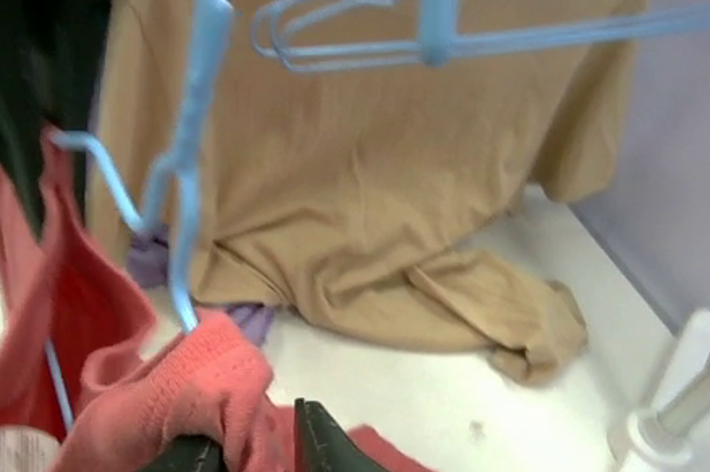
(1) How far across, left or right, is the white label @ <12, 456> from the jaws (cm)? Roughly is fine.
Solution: left: 8 cm
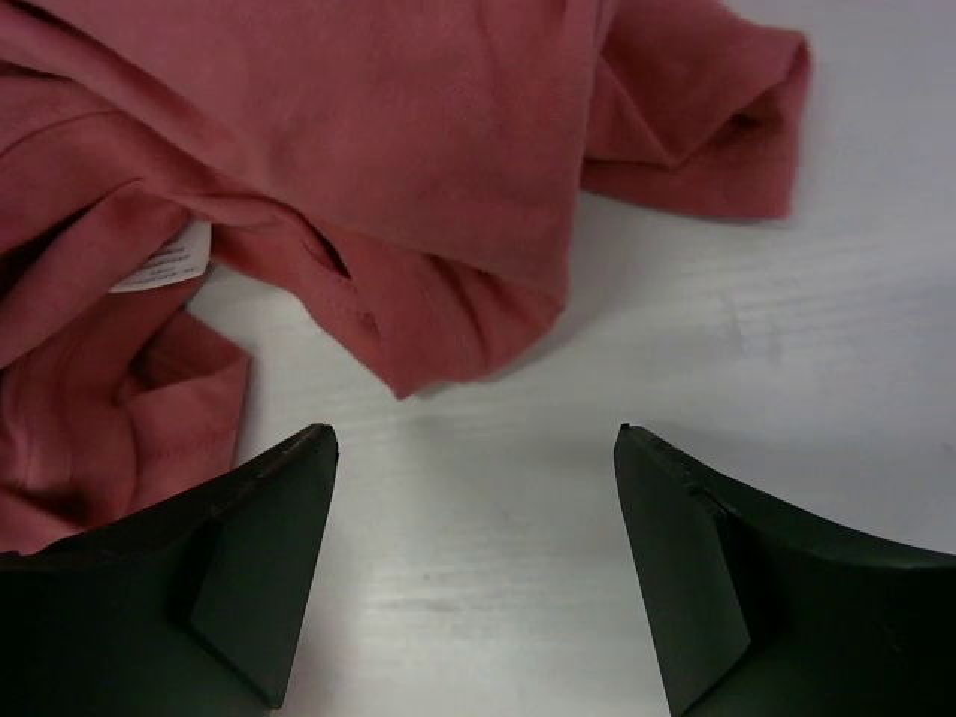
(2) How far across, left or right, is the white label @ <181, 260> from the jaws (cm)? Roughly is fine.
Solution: left: 9 cm
